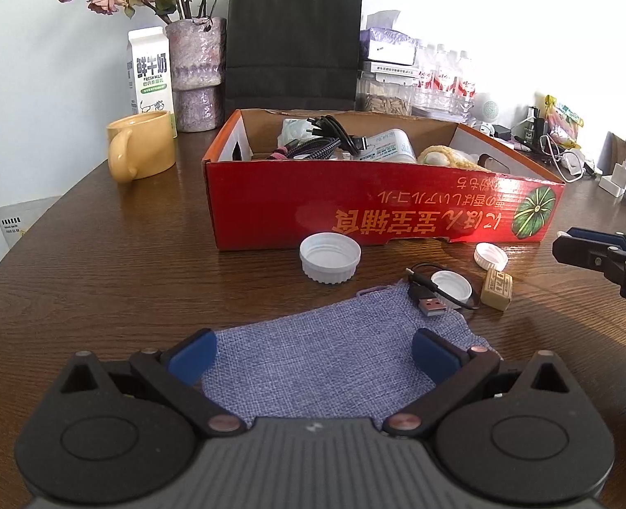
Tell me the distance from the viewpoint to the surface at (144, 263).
About 212 millimeters.
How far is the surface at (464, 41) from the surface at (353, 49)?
About 342 millimeters.
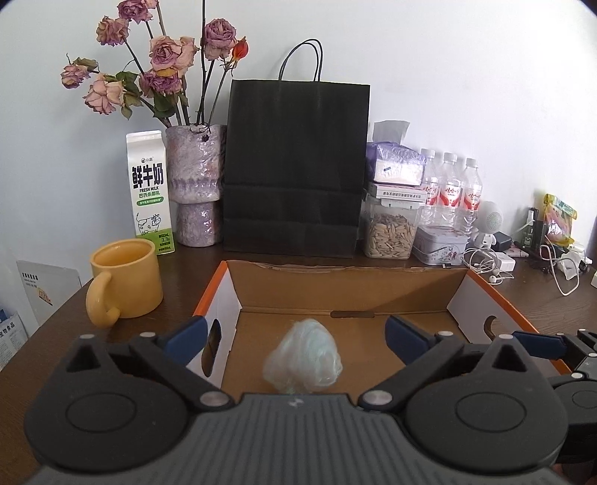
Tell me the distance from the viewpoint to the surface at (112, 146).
About 556 millimeters.
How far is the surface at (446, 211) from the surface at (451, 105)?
About 258 millimeters.
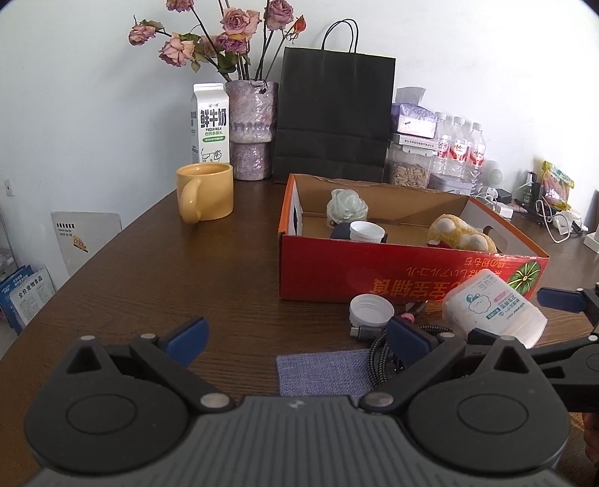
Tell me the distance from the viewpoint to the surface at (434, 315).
About 254 millimeters.
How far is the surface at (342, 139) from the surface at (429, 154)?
About 204 millimeters.
